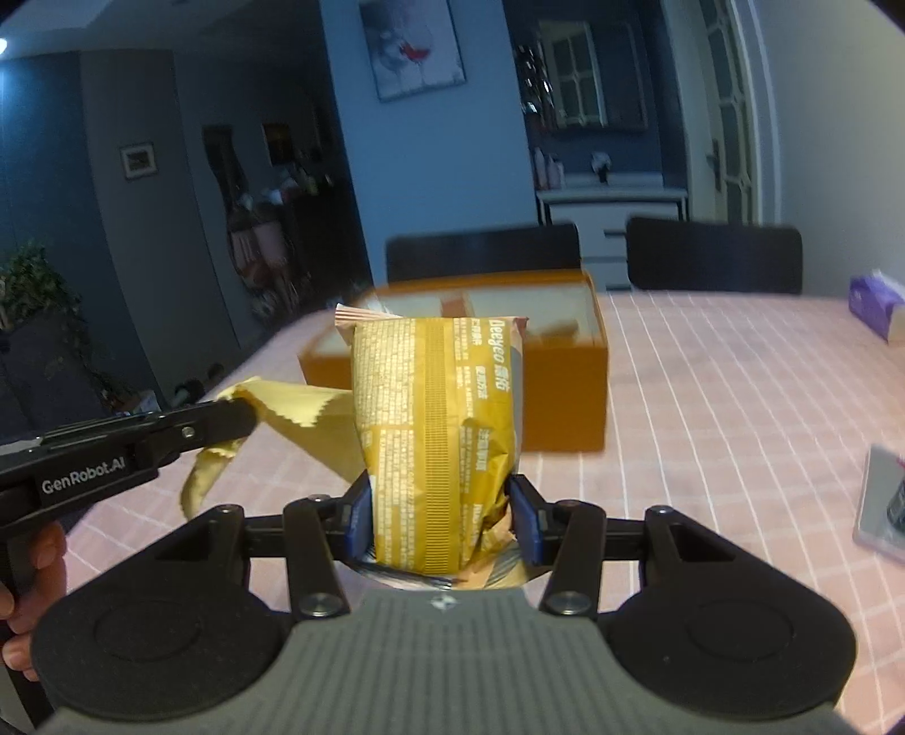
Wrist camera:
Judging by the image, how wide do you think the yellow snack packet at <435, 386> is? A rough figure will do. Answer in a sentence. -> A grasp on the yellow snack packet at <435, 386> requires a jaw opening of about 5 centimeters.
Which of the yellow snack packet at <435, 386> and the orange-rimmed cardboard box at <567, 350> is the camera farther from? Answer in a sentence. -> As for the yellow snack packet at <435, 386> and the orange-rimmed cardboard box at <567, 350>, the farther away is the orange-rimmed cardboard box.
